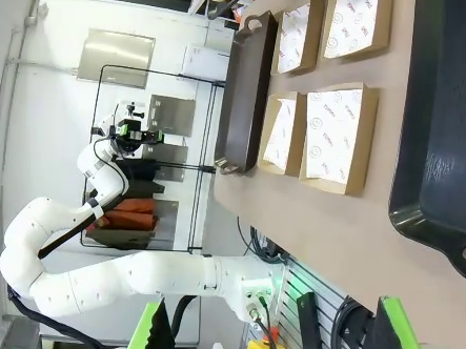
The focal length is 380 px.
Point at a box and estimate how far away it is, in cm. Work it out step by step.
Position in the image: (350, 159)
Opposite edges: (333, 192), (344, 84)
Span in the image = sqrt((344 - 333)^2 + (192 - 84)^2) = 109 px
Physical span: about 15.1 cm
Distance = focal length * physical span / span in the image = 380 * 15.1 / 109 = 52.6 cm
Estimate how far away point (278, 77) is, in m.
0.769
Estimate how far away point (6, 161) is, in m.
3.715
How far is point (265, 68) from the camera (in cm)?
80.9
